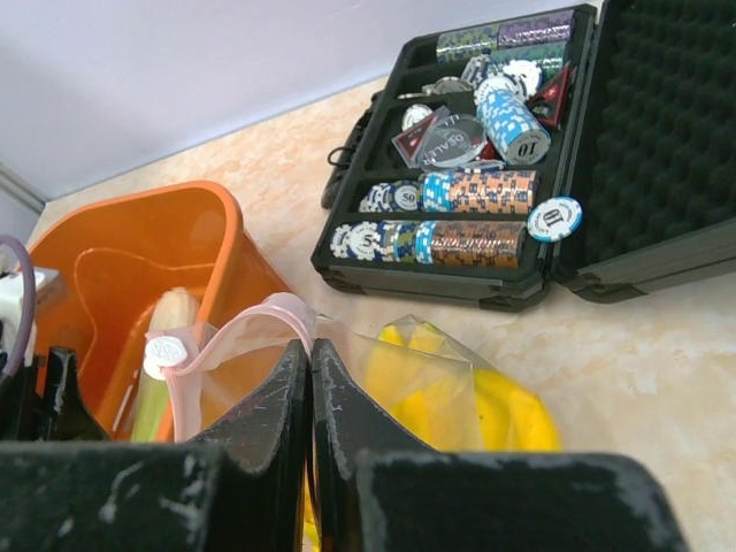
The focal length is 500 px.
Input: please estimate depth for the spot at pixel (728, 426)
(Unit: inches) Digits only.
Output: 13.0
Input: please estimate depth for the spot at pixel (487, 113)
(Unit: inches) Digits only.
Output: 18.0
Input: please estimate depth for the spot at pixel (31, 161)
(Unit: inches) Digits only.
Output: 33.9
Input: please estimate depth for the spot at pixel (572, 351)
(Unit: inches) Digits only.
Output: 15.4
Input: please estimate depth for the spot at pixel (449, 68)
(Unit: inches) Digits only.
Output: 21.7
